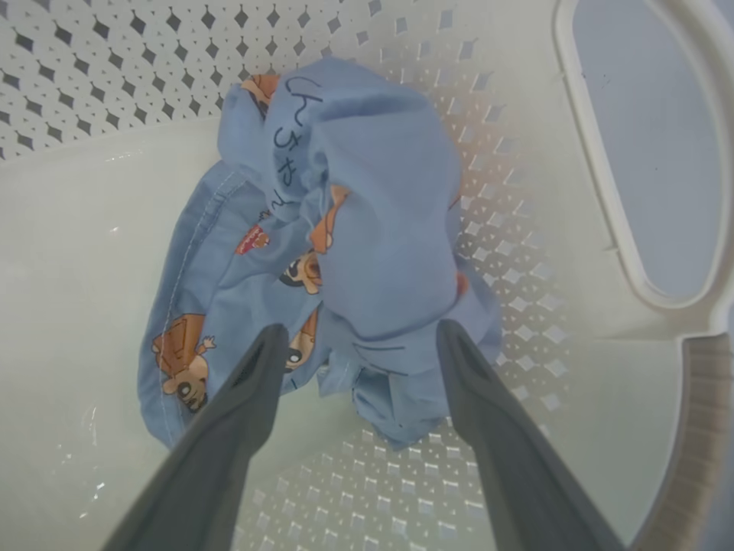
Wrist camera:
Prompt: Calculate the distance from point (135,252) to the clothes at (358,230).
a. 0.071 meters b. 0.134 meters c. 0.037 meters d. 0.254 meters
Response: b. 0.134 meters

Prompt: Does the clothes at (358,230) lie farther from the camera than point (135,252)?
a. No b. Yes
Response: a. No

Prompt: Distance from camera: which is greater, point (160,411) or point (352,171)?
a. point (352,171) b. point (160,411)
Response: b. point (160,411)

